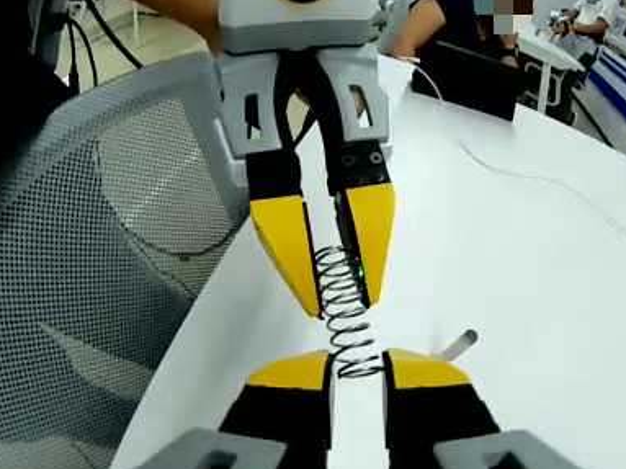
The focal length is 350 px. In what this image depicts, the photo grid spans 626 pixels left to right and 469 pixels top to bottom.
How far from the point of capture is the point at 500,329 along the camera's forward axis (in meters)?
0.29

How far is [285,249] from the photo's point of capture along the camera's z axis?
0.14 meters

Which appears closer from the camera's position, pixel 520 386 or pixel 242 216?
pixel 520 386

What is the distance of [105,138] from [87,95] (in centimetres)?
3.7

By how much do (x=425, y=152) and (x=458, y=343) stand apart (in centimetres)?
31.6

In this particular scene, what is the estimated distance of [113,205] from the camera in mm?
246

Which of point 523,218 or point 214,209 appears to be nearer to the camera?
point 214,209

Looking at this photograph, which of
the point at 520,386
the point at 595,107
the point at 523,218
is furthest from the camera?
the point at 595,107

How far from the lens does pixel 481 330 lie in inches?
11.21

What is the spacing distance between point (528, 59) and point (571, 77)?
0.40 m

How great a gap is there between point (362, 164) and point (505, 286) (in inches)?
10.46

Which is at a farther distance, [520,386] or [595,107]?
[595,107]

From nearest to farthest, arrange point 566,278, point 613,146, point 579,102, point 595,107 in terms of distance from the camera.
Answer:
point 566,278 → point 613,146 → point 595,107 → point 579,102

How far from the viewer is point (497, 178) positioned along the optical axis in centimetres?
44.7

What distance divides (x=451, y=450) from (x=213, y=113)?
317mm

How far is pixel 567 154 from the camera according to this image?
21.59 inches

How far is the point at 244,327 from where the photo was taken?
0.27m

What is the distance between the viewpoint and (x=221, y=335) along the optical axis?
0.26 metres

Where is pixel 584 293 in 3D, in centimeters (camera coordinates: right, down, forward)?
(32.2, 8.4, 31.9)

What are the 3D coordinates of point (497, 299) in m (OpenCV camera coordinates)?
(0.183, 0.071, 0.308)

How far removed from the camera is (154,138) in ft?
0.87

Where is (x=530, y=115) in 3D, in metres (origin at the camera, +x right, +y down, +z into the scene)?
(0.499, -0.268, 0.645)

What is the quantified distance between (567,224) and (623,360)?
22.2 cm
